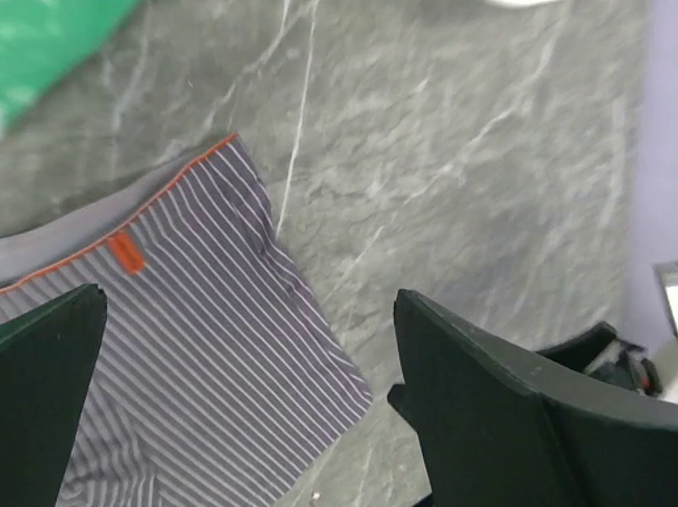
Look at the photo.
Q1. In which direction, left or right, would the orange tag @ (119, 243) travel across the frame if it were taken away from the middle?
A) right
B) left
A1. B)

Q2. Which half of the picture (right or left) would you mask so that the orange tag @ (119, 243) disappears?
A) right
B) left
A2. B)

